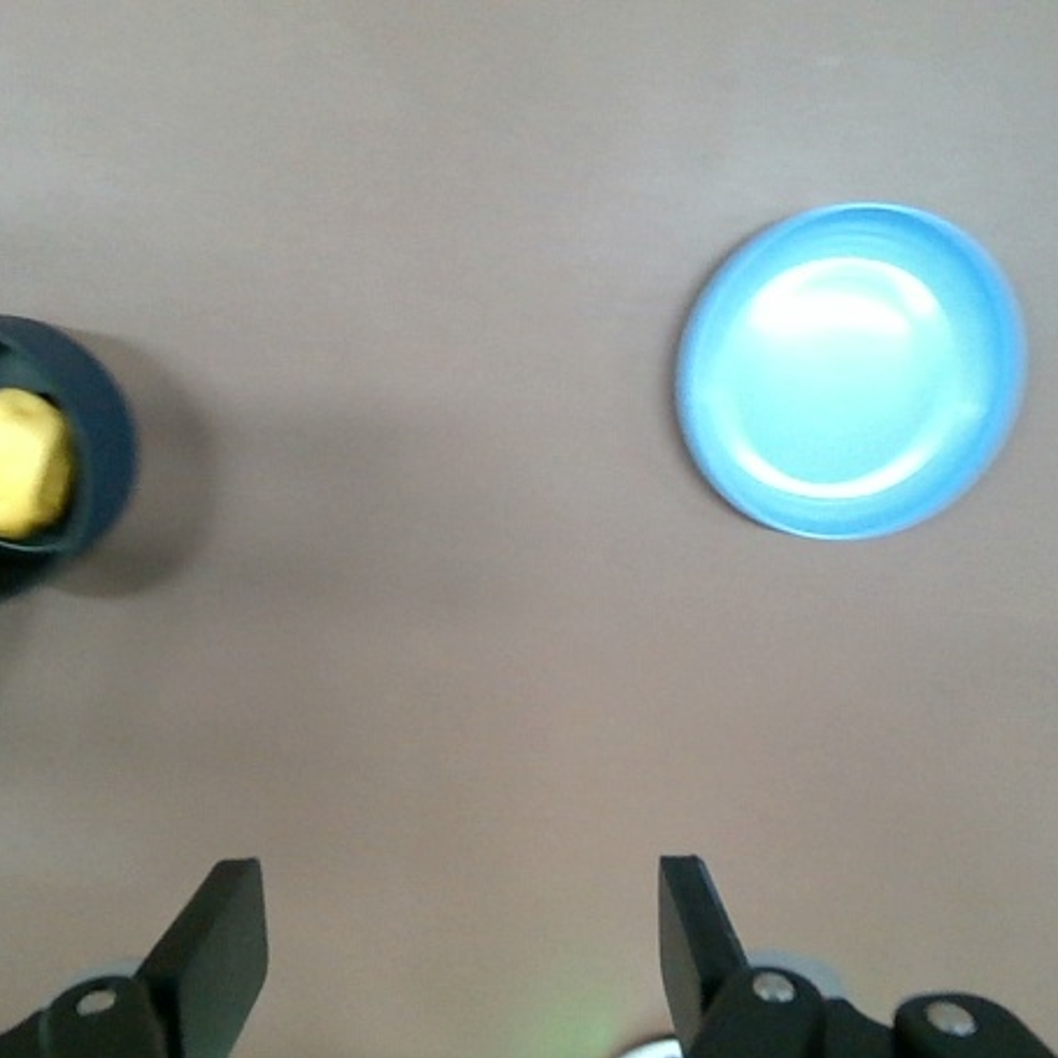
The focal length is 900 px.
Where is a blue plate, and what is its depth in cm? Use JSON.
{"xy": [852, 349], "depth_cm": 54.2}
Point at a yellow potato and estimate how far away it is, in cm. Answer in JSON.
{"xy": [15, 454], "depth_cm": 53.6}
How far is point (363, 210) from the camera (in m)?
0.54
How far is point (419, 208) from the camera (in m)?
0.54
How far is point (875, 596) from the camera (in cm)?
59.0
